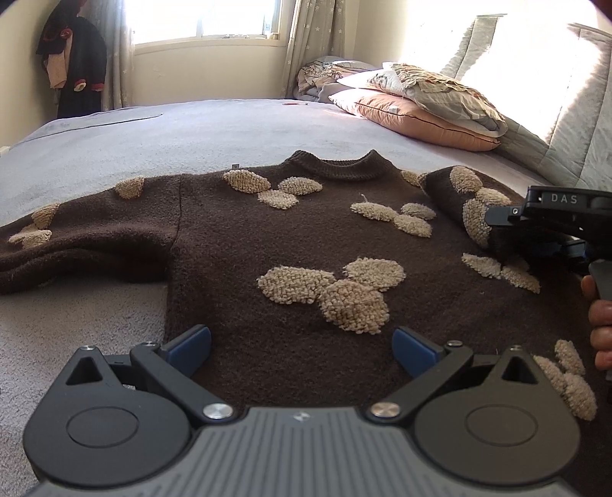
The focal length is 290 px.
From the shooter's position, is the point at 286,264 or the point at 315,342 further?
the point at 286,264

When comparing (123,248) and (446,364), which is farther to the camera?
(123,248)

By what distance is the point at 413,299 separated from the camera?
17.6 cm

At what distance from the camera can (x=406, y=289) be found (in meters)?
0.18

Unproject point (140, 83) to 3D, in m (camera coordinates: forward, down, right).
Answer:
(1.761, -1.466, -1.341)

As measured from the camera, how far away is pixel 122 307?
0.514ft

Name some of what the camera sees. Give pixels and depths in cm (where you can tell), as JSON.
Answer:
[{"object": "padded headboard", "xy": [536, 96]}, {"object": "brown knit sweater", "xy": [236, 245], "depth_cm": 20.7}]

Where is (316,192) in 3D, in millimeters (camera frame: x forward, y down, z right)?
(301, -72, 18)

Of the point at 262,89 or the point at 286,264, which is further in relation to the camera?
the point at 262,89

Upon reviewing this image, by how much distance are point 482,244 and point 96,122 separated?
133.5cm

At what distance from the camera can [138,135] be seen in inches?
22.56

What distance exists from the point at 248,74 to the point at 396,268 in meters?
2.42

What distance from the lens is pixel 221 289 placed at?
0.17 metres

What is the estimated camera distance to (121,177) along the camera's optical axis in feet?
1.08

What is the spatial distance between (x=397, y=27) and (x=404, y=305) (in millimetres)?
2152

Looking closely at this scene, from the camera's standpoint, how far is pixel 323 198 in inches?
11.42

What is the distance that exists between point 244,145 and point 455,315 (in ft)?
1.50

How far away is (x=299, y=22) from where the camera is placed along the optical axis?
168.0 centimetres
